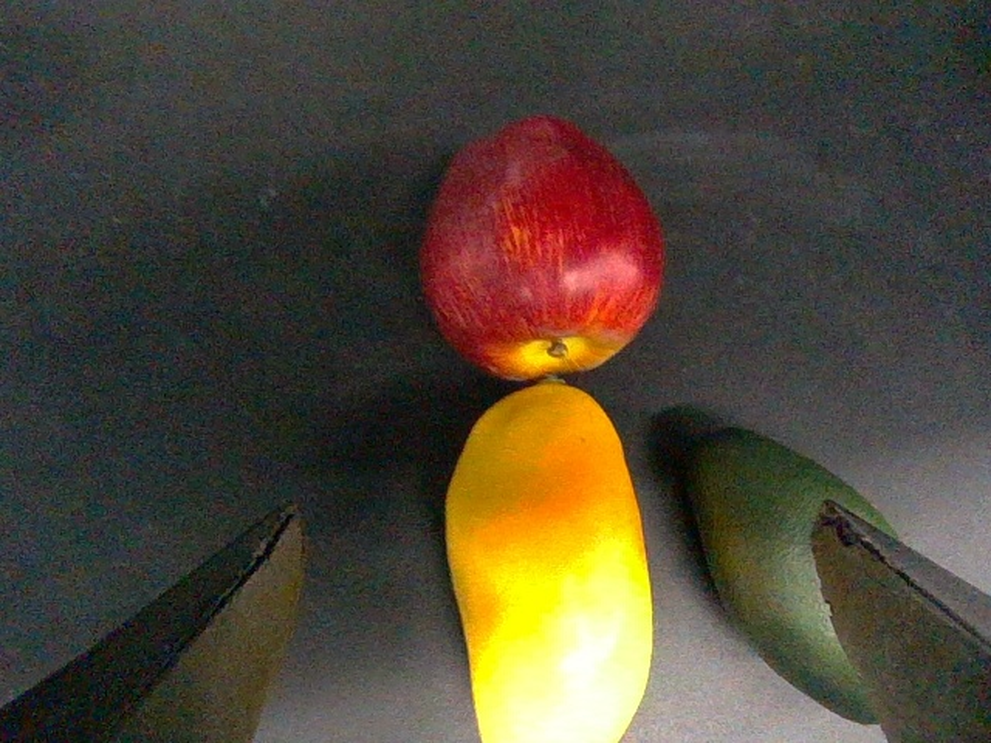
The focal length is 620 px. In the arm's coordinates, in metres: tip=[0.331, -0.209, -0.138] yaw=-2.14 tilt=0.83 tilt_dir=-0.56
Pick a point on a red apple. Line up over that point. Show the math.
Red apple: at (541, 248)
Going straight down, the gripper lands at: (524, 539)
Error right in the picture ~ 0.003 m
Error up in the picture ~ 0.077 m
Picture right, in the arm's axes = (cos(yaw), sin(yaw)) = (cos(-2.14), sin(-2.14)) = (-0.539, -0.842)
Picture up, in the arm's axes = (-sin(yaw), cos(yaw)) = (0.842, -0.539)
Move = error right * picture right + error up * picture up = 0.003 * (-0.539, -0.842) + 0.077 * (0.842, -0.539) = (0.063, -0.044) m
New position = tip + move = (0.331, -0.209) + (0.063, -0.044) = (0.394, -0.253) m
Distance to move = sqrt(0.063**2 + (-0.044)**2) = 0.077 m
Lined up before the move (within 0.02 m)? 0.077 >= 0.02, so no
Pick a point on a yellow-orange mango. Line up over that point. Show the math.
Yellow-orange mango: at (550, 575)
Going straight down, the gripper lands at: (524, 539)
Error right in the picture ~ 0.007 m
Error up in the picture ~ -0.009 m
Picture right, in the arm's axes = (cos(yaw), sin(yaw)) = (cos(-2.14), sin(-2.14)) = (-0.539, -0.842)
Picture up, in the arm's axes = (-sin(yaw), cos(yaw)) = (0.842, -0.539)
Move = error right * picture right + error up * picture up = 0.007 * (-0.539, -0.842) + (-0.009) * (0.842, -0.539) = (-0.011, -0.001) m
New position = tip + move = (0.331, -0.209) + (-0.011, -0.001) = (0.320, -0.210) m
Distance to move = sqrt((-0.011)**2 + (-0.001)**2) = 0.011 m
Lined up before the move (within 0.02 m)? 0.011 < 0.02, so yes
